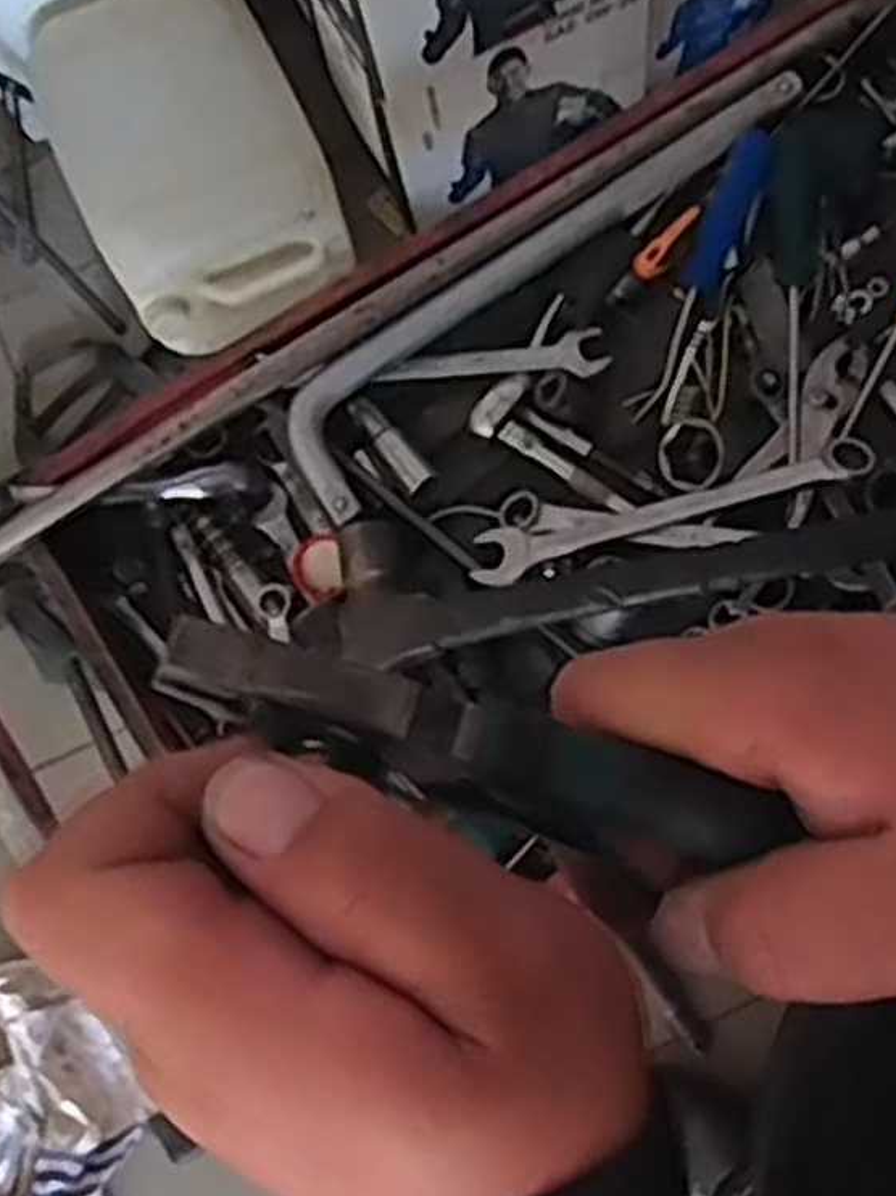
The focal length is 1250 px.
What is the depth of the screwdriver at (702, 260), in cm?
75.6
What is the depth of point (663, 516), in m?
0.712
